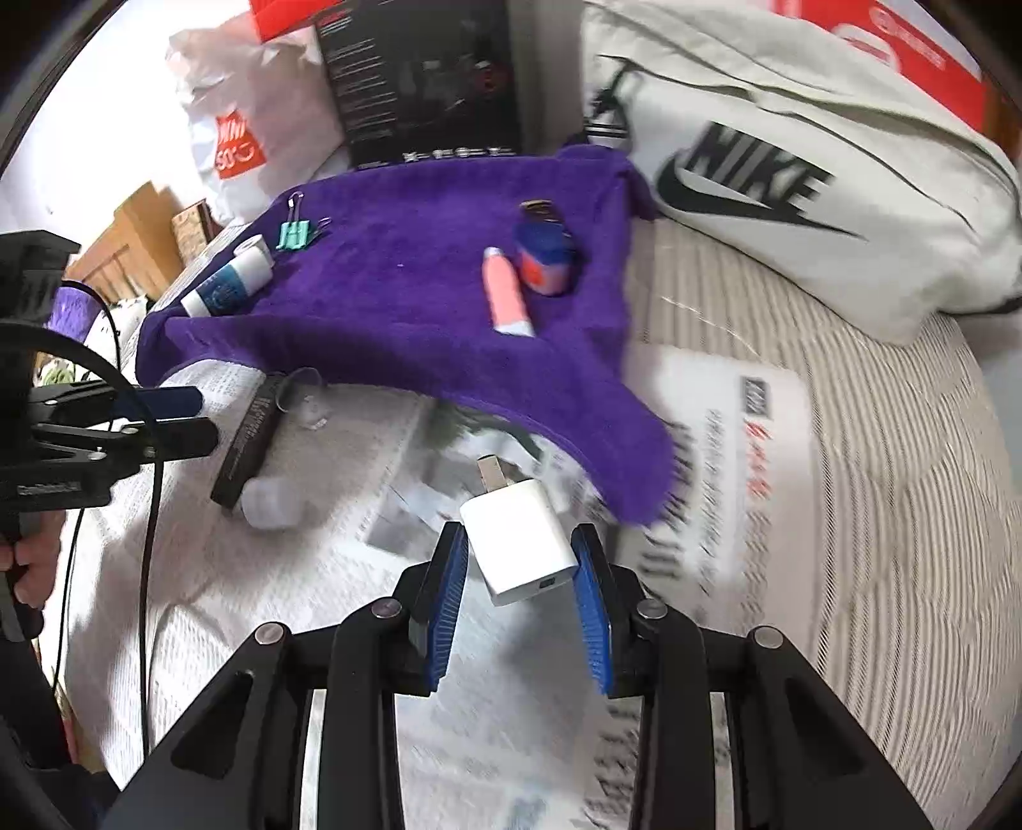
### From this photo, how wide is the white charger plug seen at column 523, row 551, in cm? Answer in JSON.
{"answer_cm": 2.5}

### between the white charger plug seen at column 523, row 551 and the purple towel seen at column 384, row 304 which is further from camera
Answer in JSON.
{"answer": "purple towel"}

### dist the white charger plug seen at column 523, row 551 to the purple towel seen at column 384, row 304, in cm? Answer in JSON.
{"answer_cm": 17.5}

